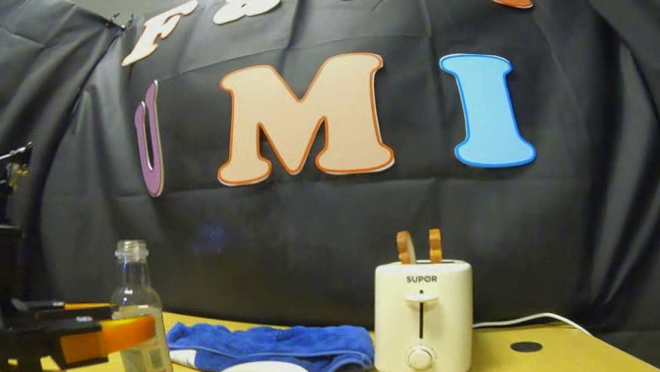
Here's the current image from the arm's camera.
* **blue cloth position in the image:** <271, 346>
* **white toaster (x, y):** <422, 321>
* **farthest of pixel <443, 206> and pixel <261, 143>:** pixel <261, 143>
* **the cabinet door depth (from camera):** no cabinet door in this image
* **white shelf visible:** false
* **pixel <533, 76> depth (from camera):** 54 centimetres
